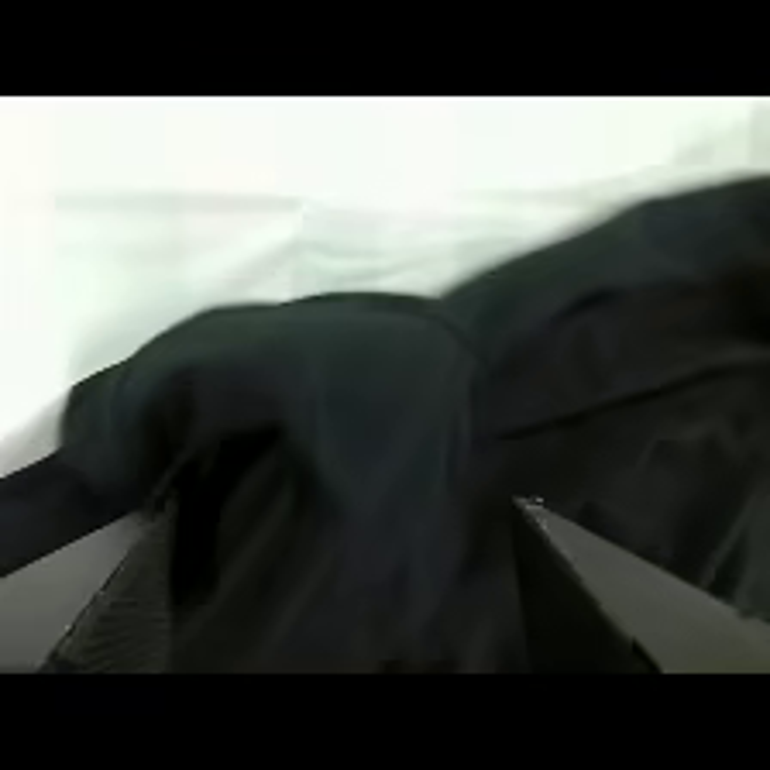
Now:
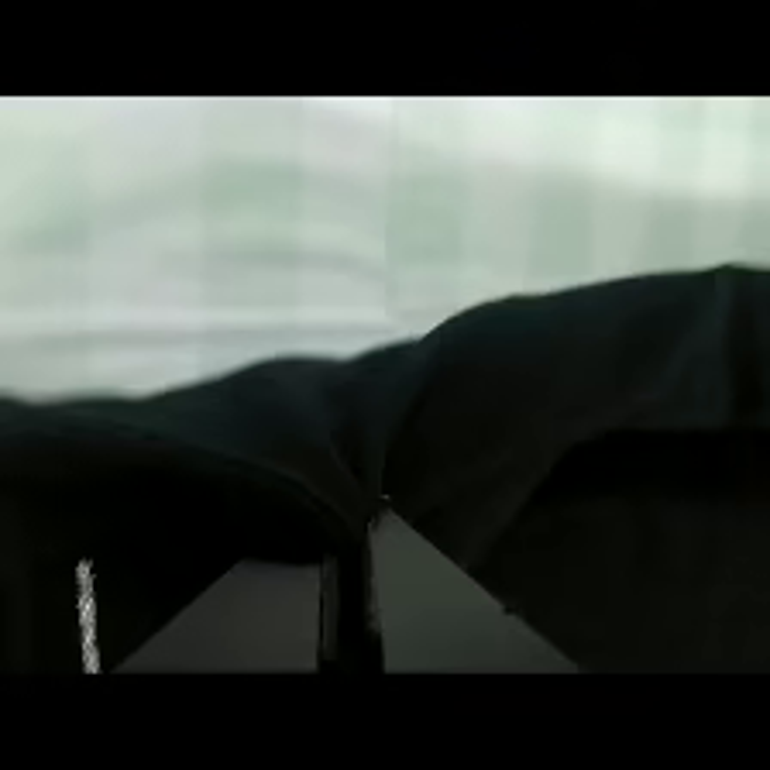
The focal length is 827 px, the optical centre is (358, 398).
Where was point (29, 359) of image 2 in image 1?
out of view
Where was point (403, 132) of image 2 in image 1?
out of view
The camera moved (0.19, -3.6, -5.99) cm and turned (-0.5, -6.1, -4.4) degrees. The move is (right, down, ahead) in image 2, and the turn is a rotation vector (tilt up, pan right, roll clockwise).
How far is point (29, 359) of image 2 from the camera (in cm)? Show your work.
Same point in image 1: out of view, so can't triangulate
Depth ≈ 26.6 cm
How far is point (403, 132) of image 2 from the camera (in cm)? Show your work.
Same point in image 1: out of view, so can't triangulate
Depth ≈ 32.8 cm
